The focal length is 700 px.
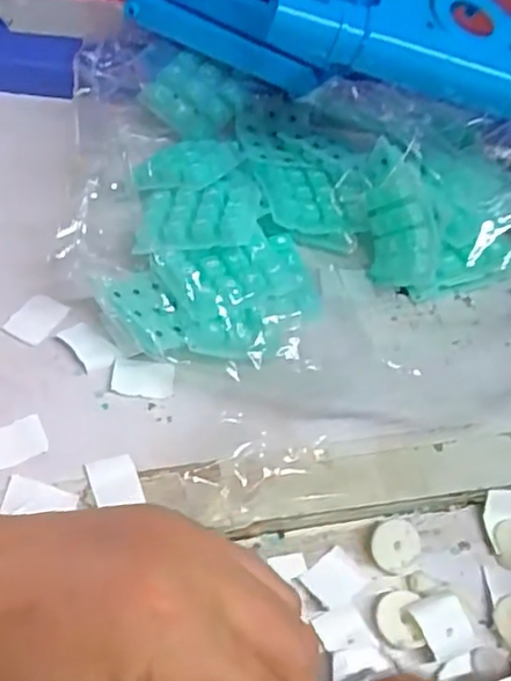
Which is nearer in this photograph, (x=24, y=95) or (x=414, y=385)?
(x=414, y=385)

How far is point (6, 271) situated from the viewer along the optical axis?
36.0cm

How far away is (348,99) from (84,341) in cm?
18.8

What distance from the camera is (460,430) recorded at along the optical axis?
0.347m

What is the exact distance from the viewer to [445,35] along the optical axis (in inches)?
14.13

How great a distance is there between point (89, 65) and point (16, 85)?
0.065 m

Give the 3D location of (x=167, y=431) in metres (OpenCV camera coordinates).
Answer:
(-0.041, 0.042, 0.319)

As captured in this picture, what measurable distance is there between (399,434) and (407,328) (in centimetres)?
6.8

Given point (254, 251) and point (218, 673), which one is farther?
point (254, 251)

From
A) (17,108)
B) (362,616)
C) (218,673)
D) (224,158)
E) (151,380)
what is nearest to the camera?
(218,673)

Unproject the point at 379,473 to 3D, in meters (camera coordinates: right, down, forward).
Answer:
(0.056, 0.060, 0.323)

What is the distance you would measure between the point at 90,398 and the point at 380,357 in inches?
5.83

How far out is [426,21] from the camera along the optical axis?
1.172 ft

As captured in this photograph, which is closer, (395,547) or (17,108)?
(395,547)

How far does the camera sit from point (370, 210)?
38.4cm

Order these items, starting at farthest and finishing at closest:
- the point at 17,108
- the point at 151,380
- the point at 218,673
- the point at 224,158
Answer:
the point at 17,108, the point at 224,158, the point at 151,380, the point at 218,673

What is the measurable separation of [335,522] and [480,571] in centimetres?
6.6

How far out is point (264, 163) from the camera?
40.8 centimetres

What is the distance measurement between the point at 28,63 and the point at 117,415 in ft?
0.814

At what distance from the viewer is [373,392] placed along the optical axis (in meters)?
0.350

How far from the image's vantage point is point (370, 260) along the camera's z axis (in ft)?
1.310

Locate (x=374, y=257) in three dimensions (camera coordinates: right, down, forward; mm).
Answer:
(64, -44, 393)

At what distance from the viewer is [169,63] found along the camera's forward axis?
42.1cm
